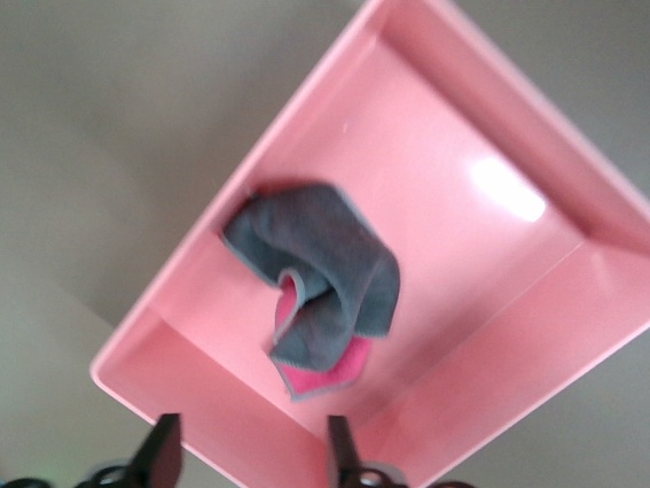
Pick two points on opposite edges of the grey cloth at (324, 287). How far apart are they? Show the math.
Actual size ≈ 12.9 cm
Edges: (286, 190), (348, 345)
Size in the image = sqrt((348 - 286)^2 + (345 - 190)^2) = 167 px
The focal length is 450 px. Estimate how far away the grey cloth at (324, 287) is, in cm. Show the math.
Distance = focal length * actual size / size in the image = 450 * 12.9 / 167 = 34.8 cm
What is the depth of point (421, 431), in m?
0.352
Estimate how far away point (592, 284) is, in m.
0.304
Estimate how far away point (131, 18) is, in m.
0.322
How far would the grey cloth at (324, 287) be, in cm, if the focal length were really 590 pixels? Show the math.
Distance = focal length * actual size / size in the image = 590 * 12.9 / 167 = 45.6 cm
